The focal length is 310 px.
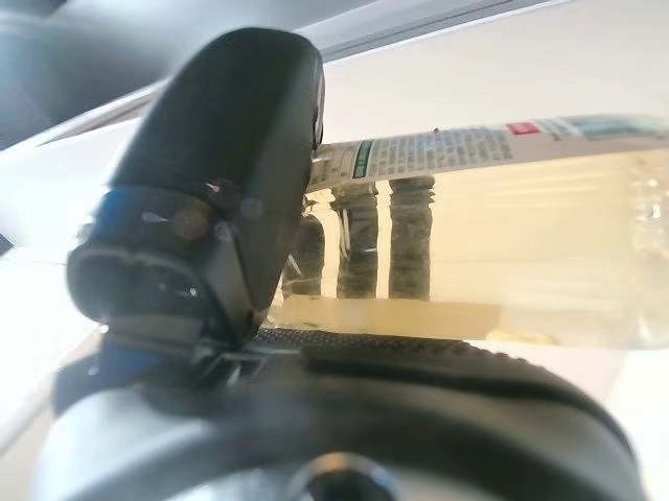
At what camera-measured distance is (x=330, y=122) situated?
33.3 cm

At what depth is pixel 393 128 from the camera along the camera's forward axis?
1.028 ft

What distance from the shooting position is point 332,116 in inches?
12.89

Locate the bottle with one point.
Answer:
(502, 240)
